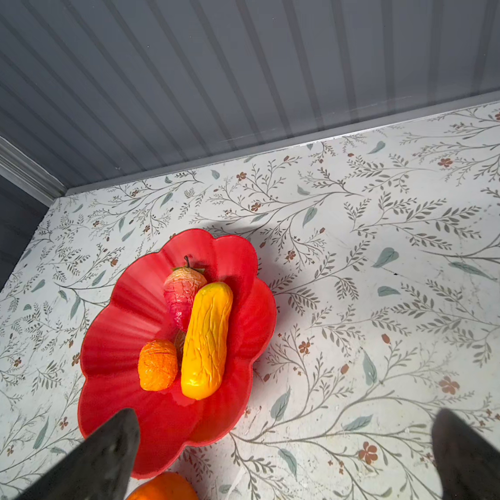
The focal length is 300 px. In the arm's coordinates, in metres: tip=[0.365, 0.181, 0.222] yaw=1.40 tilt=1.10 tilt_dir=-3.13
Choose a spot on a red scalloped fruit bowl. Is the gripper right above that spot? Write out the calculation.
Red scalloped fruit bowl: at (179, 422)
Spot straight below the gripper: (364, 454)
Error right in the picture ≈ -0.186 m
Error up in the picture ≈ 0.032 m
Picture right, in the arm's axes = (cos(yaw), sin(yaw)) = (cos(1.40), sin(1.40)) = (0.170, 0.985)
Picture up, in the arm's axes = (-sin(yaw), cos(yaw)) = (-0.985, 0.170)
Move = error right * picture right + error up * picture up = -0.186 * (0.170, 0.985) + 0.032 * (-0.985, 0.170) = (-0.063, -0.178) m
Target = tip + move = (0.365, 0.181) + (-0.063, -0.178) = (0.302, 0.003) m
Distance to move = sqrt((-0.063)^2 + (-0.178)^2) = 0.189 m
Lined up (within 0.02 m)? 0.189 >= 0.02, so no
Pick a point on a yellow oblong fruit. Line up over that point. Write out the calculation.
Yellow oblong fruit: at (205, 345)
Spot straight below the gripper: (364, 454)
Error right in the picture ≈ -0.145 m
Error up in the picture ≈ 0.095 m
Picture right, in the arm's axes = (cos(yaw), sin(yaw)) = (cos(1.40), sin(1.40)) = (0.170, 0.985)
Picture up, in the arm's axes = (-sin(yaw), cos(yaw)) = (-0.985, 0.170)
Move = error right * picture right + error up * picture up = -0.145 * (0.170, 0.985) + 0.095 * (-0.985, 0.170) = (-0.118, -0.127) m
Target = tip + move = (0.365, 0.181) + (-0.118, -0.127) = (0.247, 0.054) m
Distance to move = sqrt((-0.118)^2 + (-0.127)^2) = 0.173 m
Lined up to begin with (within 0.02 m)? 0.173 >= 0.02, so no
